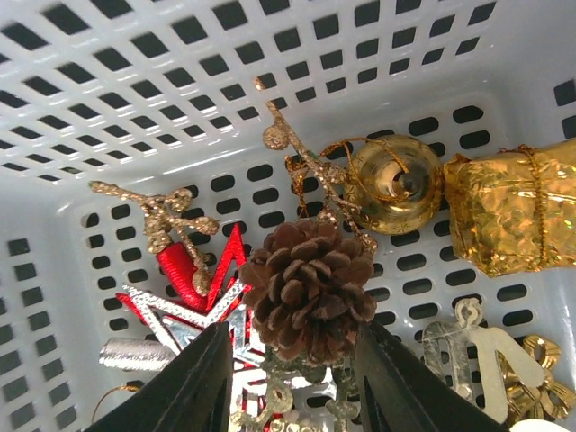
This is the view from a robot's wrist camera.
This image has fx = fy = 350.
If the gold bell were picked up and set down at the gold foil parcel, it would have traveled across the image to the right.
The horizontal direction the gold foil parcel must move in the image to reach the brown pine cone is left.
